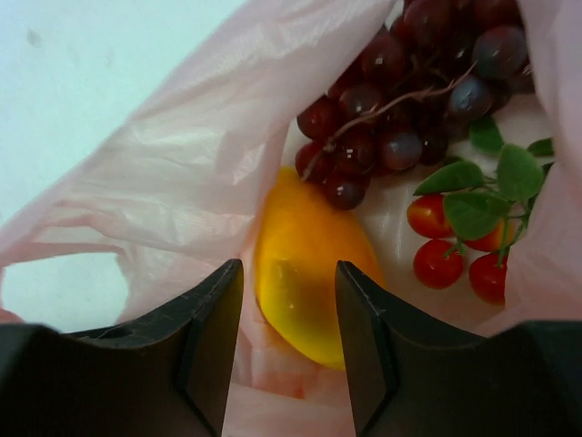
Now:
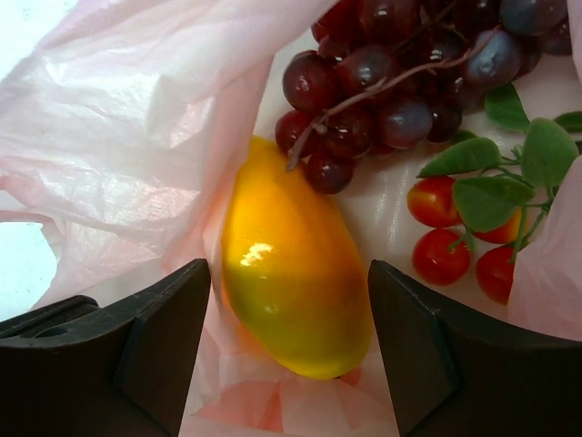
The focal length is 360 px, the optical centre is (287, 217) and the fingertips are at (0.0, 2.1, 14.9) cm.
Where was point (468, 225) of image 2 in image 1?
[459, 235]
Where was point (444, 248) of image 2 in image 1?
[440, 255]
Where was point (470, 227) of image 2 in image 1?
[460, 236]
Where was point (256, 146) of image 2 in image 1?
[284, 174]
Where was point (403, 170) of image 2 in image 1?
[404, 191]
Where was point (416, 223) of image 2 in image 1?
[416, 235]
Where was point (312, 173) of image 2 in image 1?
[330, 193]
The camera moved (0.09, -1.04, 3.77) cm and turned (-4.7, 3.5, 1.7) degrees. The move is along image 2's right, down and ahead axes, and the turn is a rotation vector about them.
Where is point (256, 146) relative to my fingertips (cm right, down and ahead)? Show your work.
Same point in image 1: (284, 174)
Lens distortion: small
Without the rotation = (284, 174) rotated by (4.7, -3.5, -1.7) degrees = (260, 144)
Parallax in x = 260 - 256 = 4 px, too small to triangulate
Depth by eye ≈ 15.1 cm
Right of the camera = (x - centre x) × depth / focal length = (256 - 287) × 15.1 / 360 = -1.3 cm
Down from the camera = (y - centre y) × depth / focal length = (146 - 217) × 15.1 / 360 = -3.0 cm
From the fingertips = (right, down, depth) - fingertips = (-1.3, -3.0, 15.1) - (0.0, 2.1, 14.9) = (-1.3, -5.1, 0.2) cm
Between the fingers? no
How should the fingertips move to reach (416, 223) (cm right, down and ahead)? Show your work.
Same point in image 1: (416, 235)
Lens distortion: small
Without the rotation = (416, 235) rotated by (4.7, -3.5, -1.7) degrees = (392, 202)
Parallax in x = 392 - 416 = -24 px
Pixels from centre = 392 - 287 = 105 px
Depth = (focal length × move right - pixels from centre × move ahead) / parallax = (360 × 0.09 - 105 × 3.77) / (-24) = (32.4 - 395.85) / (-24) = -363.45 / (-24) = 15.1 cm
Right of the camera = (x - centre x) × depth / focal length = (416 - 287) × 15.1 / 360 = 5.4 cm
Down from the camera = (y - centre y) × depth / focal length = (223 - 217) × 15.1 / 360 = 0.3 cm
From the fingertips = (right, down, depth) - fingertips = (5.4, 0.3, 15.1) - (0.0, 2.1, 14.9) = (5.4, -1.8, 0.2) cm
Between the fingers? no
